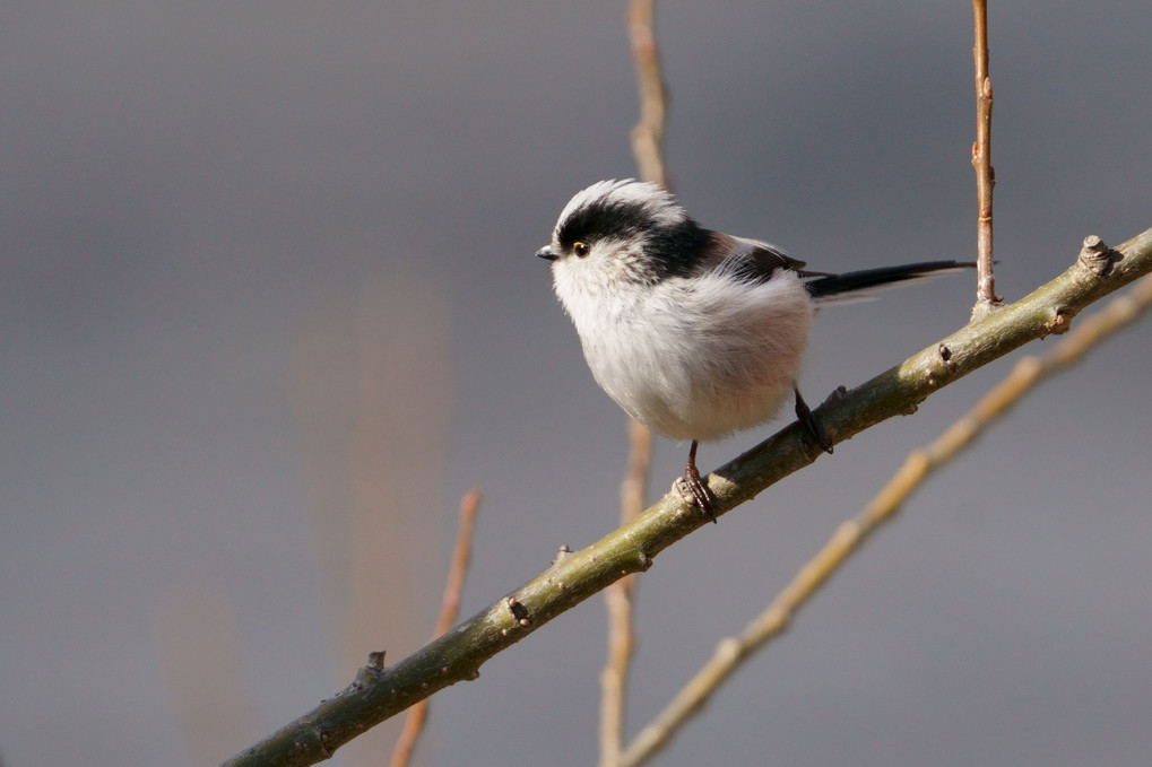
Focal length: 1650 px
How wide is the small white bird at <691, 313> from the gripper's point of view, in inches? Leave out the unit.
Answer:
1.8
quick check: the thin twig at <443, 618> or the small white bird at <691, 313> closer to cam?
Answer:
thin twig
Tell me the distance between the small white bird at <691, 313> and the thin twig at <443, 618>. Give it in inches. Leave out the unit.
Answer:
3.7
